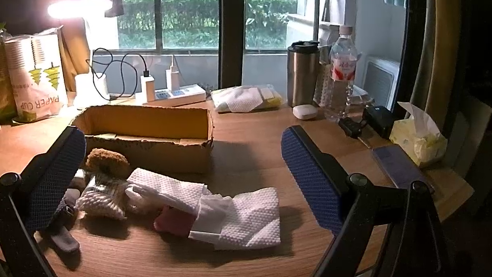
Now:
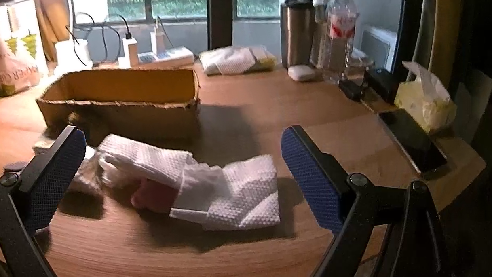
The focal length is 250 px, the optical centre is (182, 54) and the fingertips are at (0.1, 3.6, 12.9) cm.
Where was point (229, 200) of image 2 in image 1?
[238, 225]
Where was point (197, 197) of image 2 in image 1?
[211, 222]
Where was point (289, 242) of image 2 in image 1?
[287, 259]
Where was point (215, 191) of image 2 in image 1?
[226, 217]
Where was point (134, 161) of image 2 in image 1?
[158, 191]
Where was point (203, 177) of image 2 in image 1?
[216, 206]
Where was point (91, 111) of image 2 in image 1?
[116, 146]
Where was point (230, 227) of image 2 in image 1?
[238, 247]
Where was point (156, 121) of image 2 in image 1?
[175, 157]
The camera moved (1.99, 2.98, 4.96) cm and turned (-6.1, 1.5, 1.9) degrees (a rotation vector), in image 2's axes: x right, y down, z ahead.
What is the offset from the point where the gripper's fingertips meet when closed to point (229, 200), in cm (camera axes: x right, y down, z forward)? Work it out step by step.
In image 1: (238, 225)
Lens distortion: too large to triangulate
Depth by eye: about 23.2 cm
Right of the camera: about 5.0 cm
Down from the camera: about 15.7 cm
From the fingertips = (right, down, depth) - fingertips = (5.0, 15.7, 23.2) - (0.1, 3.6, 12.9) = (4.9, 12.1, 10.3) cm
Between the fingers? no
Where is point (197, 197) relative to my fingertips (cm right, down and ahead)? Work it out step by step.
In image 1: (211, 222)
Lens distortion: too large to triangulate
Depth by eye: about 23.5 cm
Right of the camera: about 1.6 cm
Down from the camera: about 15.2 cm
From the fingertips = (right, down, depth) - fingertips = (1.6, 15.2, 23.5) - (0.1, 3.6, 12.9) = (1.5, 11.6, 10.6) cm
Between the fingers? no
